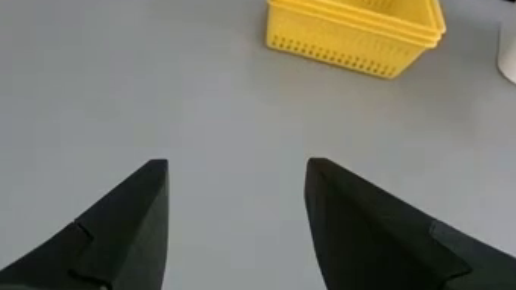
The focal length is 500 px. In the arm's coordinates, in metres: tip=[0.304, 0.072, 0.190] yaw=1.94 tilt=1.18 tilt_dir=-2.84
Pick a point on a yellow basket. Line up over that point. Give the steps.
Yellow basket: pixel (355, 14)
Where the gripper would land: below the image
Offset right in the image ~ 0.136 m
Offset up in the image ~ 0.281 m
Image right, in the arm's axes = (cos(yaw), sin(yaw)) = (cos(1.94), sin(1.94)) = (-0.361, 0.933)
Image up, in the arm's axes = (-sin(yaw), cos(yaw)) = (-0.933, -0.361)
Move = offset right * image right + offset up * image up = 0.136 * (-0.361, 0.933) + 0.281 * (-0.933, -0.361) = (-0.311, 0.025) m
New position = tip + move = (0.304, 0.072) + (-0.311, 0.025) = (-0.007, 0.097) m
Length of the move = sqrt((-0.311)**2 + 0.025**2) = 0.312 m
Lined up before the move (within 0.02 m)? 0.312 >= 0.02, so no
